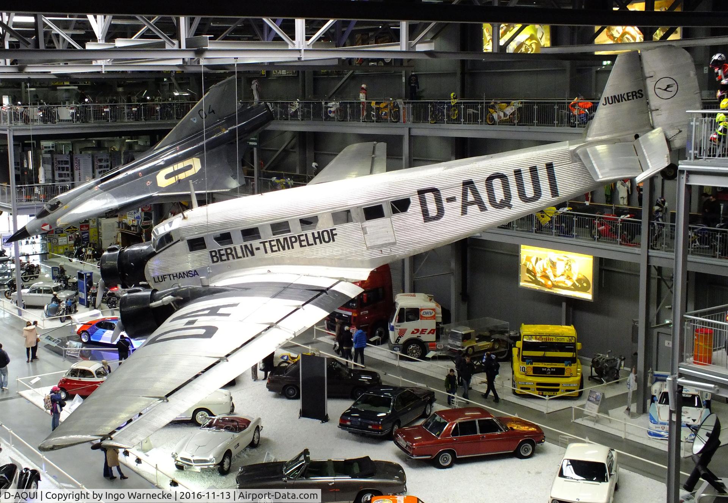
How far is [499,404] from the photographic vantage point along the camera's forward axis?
21.2 meters

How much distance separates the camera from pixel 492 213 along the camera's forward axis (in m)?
16.6

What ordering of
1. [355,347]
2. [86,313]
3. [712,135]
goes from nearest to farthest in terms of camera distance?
[712,135] → [355,347] → [86,313]

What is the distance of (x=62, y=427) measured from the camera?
10.6 m

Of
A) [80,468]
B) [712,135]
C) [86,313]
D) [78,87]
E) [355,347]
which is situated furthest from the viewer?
[78,87]

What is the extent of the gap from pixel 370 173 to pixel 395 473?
34.7ft

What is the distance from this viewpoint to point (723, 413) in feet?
69.4

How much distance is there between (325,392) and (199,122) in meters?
13.4

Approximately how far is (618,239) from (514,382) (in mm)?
5317

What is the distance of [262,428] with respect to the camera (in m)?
19.5

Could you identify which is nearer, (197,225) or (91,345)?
(197,225)

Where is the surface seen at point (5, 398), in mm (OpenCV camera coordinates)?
(-10779, 4411, 22312)

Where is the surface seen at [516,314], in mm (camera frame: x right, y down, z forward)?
(5875, 2436, 28609)

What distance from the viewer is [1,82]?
4497cm

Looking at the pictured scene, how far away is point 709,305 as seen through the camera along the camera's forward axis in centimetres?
2281

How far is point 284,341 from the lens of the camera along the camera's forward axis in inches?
548

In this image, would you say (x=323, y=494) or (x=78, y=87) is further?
(x=78, y=87)

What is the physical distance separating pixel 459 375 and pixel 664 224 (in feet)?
23.6

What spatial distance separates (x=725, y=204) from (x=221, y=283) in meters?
15.0

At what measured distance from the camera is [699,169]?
1234 cm

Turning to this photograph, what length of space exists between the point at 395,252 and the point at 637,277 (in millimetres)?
10924

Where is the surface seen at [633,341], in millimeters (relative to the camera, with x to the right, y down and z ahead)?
(8942, 3006, 24641)

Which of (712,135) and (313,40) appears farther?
(313,40)
